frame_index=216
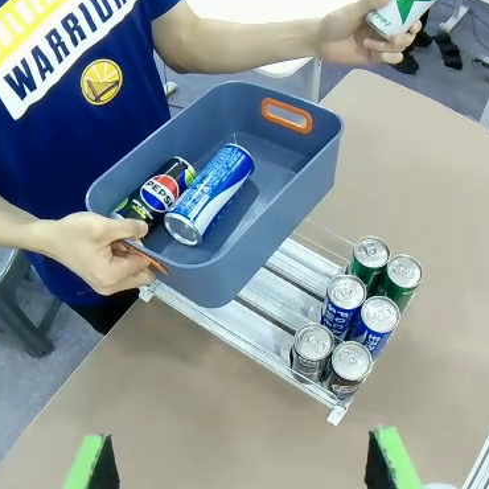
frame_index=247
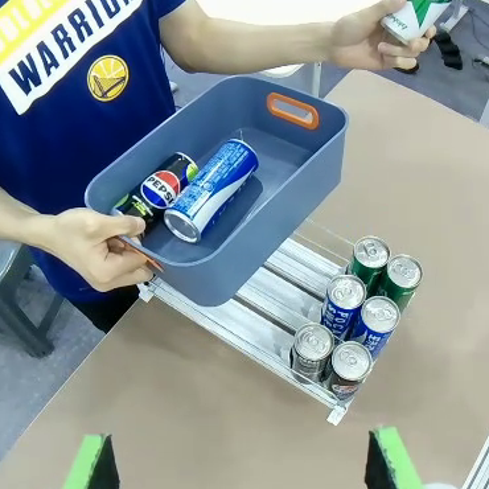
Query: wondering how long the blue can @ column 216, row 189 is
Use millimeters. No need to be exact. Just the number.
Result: 139
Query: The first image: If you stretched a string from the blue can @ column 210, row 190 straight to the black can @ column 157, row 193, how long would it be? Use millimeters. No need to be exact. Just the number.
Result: 62
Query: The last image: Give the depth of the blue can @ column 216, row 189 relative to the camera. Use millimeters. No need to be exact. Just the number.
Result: 530
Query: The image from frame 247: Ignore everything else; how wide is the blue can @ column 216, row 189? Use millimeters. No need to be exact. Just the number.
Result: 44
